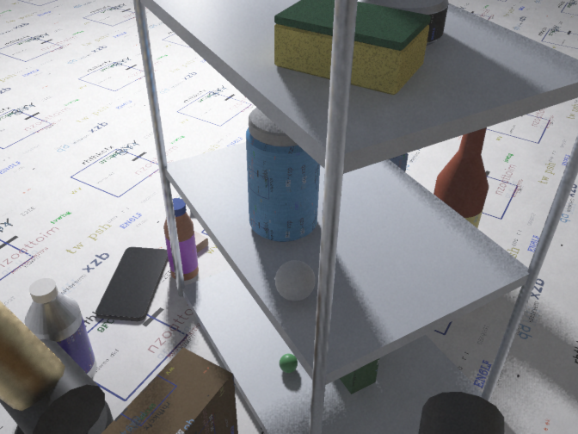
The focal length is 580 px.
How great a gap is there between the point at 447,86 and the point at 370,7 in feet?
0.297

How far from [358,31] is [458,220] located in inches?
13.03

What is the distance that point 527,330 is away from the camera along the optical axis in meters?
0.860

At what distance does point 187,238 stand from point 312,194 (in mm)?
333

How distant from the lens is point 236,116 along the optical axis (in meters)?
1.368

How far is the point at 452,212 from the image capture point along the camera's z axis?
69.0 centimetres

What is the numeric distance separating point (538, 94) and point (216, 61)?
0.260 metres

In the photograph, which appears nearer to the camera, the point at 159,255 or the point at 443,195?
the point at 443,195

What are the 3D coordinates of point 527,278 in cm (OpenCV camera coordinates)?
(25.7, 6.6, 61.1)

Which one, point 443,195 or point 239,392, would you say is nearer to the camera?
point 239,392

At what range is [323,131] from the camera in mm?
385

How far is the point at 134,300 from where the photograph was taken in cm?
89.1

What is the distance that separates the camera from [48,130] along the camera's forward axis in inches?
51.37

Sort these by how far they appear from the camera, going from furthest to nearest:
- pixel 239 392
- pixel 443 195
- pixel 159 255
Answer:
pixel 159 255, pixel 443 195, pixel 239 392

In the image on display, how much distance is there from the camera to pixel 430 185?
1156 millimetres

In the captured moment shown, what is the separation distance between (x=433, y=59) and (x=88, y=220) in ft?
2.508

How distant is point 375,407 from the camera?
0.737m

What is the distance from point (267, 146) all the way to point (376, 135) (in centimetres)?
20.4

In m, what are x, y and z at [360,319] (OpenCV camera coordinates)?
(0.069, 0.099, 0.554)

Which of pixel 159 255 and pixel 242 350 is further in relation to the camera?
pixel 159 255

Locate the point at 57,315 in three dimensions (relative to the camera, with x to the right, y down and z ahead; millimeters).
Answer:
(-280, 119, 707)

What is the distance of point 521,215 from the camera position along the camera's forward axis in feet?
3.547

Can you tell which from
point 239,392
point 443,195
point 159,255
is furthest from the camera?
point 159,255
